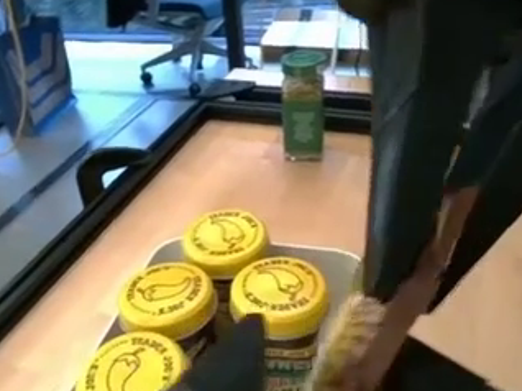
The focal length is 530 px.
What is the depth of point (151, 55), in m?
3.460
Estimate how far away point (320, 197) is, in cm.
52.5
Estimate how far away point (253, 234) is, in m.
0.300
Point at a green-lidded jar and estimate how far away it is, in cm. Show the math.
Position in the image: (302, 63)
Edges: (303, 51), (303, 160)
Size in pixels = 160 - 51 = 109 px
Real size ≈ 11.1 cm
Distance = focal length * real size / size in pixels = 530 * 11.1 / 109 = 54.0 cm
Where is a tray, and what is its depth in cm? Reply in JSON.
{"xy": [335, 262], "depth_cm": 33.1}
